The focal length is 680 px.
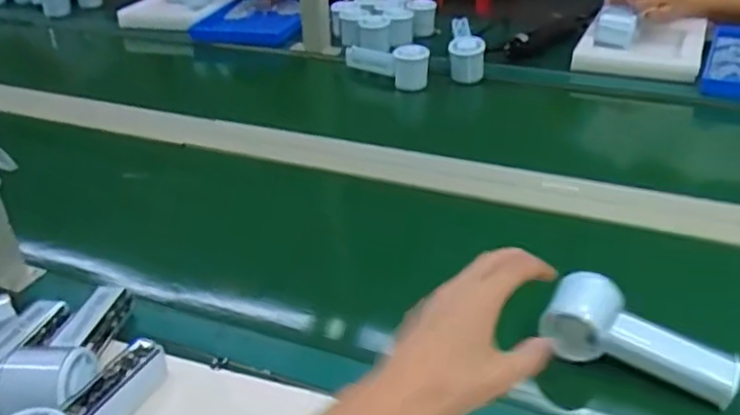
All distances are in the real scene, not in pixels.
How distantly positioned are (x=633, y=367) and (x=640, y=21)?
760mm

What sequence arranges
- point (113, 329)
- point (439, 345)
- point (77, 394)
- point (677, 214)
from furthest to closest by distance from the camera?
point (677, 214)
point (113, 329)
point (77, 394)
point (439, 345)

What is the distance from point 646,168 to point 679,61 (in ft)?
1.725

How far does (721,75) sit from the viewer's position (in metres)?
1.041

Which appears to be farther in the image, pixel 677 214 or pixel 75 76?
pixel 75 76

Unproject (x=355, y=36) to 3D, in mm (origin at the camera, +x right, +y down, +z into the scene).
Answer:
(-25, -298, 1190)

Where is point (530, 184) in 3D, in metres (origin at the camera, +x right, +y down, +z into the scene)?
(0.229, -0.033, 0.971)

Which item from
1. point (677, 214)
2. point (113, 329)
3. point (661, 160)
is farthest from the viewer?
point (661, 160)

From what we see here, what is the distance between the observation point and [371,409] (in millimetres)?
379

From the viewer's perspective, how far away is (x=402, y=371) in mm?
393

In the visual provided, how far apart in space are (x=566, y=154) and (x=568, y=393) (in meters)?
0.840

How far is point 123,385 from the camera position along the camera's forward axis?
0.523 metres

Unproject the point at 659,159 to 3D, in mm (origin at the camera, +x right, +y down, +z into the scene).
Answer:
(638, -106, 1498)

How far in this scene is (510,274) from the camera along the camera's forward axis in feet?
1.449

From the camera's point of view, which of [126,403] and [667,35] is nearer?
[126,403]

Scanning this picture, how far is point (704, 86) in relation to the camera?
3.316 ft

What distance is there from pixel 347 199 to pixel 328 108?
0.567 feet

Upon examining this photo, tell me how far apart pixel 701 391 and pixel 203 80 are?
4.206ft

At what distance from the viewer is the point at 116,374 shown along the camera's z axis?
0.522 m

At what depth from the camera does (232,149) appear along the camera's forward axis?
1.008 metres

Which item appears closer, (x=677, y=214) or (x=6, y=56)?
(x=677, y=214)

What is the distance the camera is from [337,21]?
1.188 metres

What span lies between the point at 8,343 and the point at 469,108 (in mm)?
804
